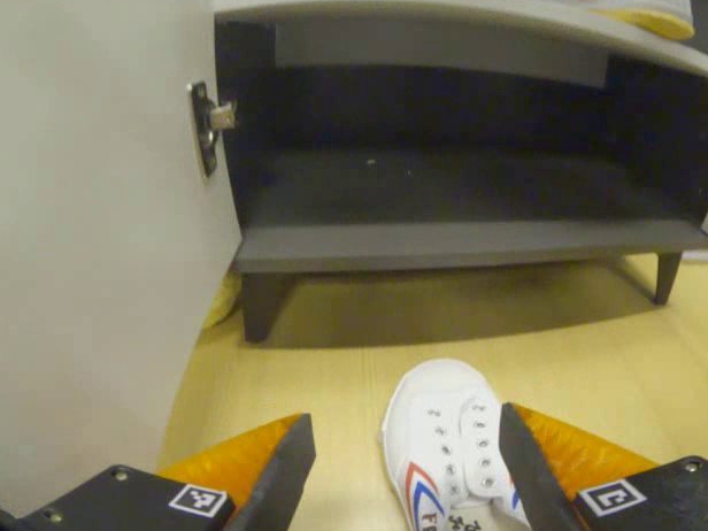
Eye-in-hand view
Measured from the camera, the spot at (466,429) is 8 inches away.
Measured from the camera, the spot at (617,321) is 13 inches away.
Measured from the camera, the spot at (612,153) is 18 inches away.
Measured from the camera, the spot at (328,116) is 19 inches away.
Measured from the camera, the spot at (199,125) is 7 inches away.
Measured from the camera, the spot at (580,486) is 3 inches away.
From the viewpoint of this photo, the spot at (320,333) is 14 inches away.
